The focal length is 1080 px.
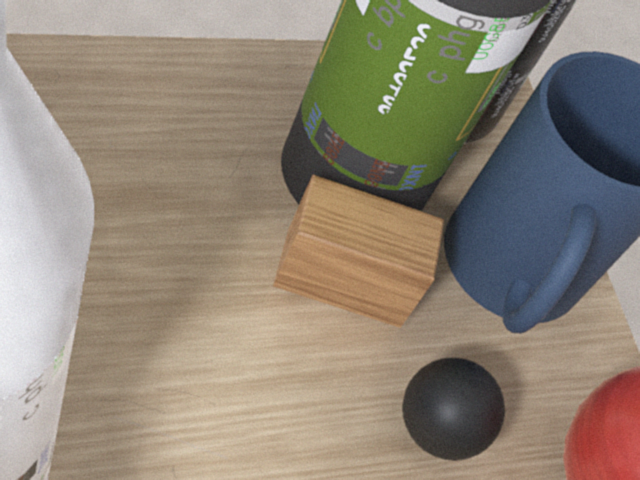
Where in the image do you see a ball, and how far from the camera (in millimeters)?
[453, 408], 429 millimeters

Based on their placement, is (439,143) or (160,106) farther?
(160,106)

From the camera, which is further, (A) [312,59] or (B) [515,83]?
(A) [312,59]

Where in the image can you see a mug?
[554,194]

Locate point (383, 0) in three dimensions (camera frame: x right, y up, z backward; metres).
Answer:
(0.024, 0.090, -0.406)

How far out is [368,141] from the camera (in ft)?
1.500

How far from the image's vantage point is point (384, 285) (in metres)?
0.465

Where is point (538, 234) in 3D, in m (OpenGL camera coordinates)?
(0.093, 0.002, -0.459)

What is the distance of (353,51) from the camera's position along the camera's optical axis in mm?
433

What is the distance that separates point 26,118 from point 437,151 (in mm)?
267

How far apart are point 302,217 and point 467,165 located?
0.447ft

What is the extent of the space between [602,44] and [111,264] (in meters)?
1.409

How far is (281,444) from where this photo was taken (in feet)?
1.457

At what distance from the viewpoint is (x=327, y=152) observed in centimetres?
47.7

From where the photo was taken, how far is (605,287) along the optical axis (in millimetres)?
537

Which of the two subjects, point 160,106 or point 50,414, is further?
point 160,106

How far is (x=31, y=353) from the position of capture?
0.257 metres

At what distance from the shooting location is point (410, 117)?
0.440 meters

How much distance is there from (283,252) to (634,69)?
173mm
